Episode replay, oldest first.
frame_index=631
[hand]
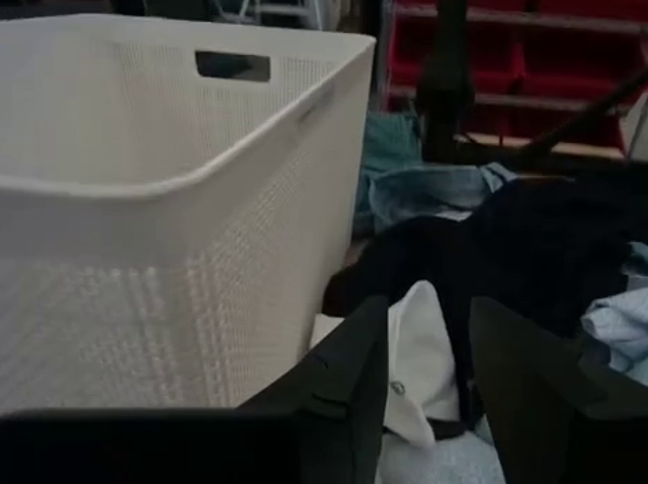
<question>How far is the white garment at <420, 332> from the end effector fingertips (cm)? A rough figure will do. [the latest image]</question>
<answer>18 cm</answer>
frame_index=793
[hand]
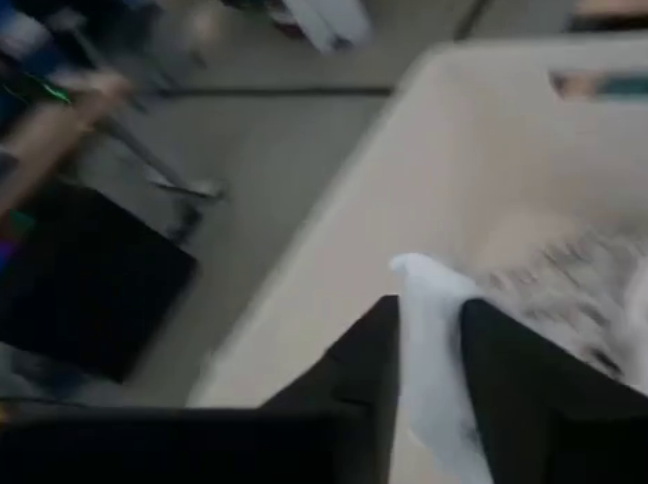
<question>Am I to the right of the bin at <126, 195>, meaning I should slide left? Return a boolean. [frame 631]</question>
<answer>True</answer>
